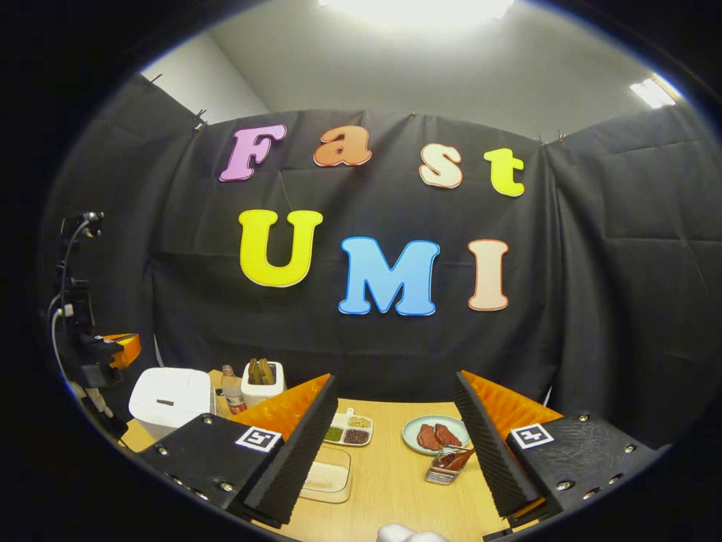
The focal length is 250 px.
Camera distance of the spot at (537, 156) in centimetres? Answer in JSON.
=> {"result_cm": 83.9}
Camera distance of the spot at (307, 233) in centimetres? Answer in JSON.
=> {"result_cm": 85.1}
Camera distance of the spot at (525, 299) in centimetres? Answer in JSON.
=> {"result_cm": 80.9}
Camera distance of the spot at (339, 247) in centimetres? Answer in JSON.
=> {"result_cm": 85.3}
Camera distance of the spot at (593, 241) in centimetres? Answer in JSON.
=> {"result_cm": 58.5}
